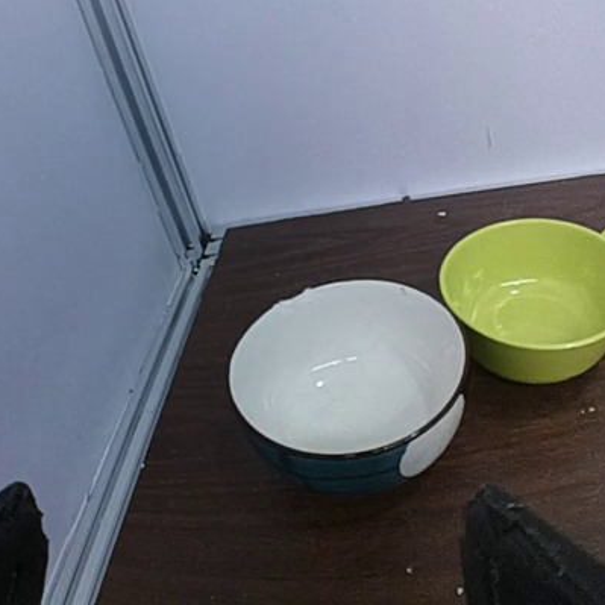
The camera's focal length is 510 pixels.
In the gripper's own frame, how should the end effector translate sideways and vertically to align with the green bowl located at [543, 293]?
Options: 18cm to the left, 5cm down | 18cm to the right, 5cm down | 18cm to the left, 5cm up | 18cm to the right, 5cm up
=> 18cm to the right, 5cm down
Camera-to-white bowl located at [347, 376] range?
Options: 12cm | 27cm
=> 27cm
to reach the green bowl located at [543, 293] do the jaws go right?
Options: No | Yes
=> Yes
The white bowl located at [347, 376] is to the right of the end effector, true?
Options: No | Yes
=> Yes
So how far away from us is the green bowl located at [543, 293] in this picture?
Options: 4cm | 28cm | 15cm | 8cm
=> 28cm
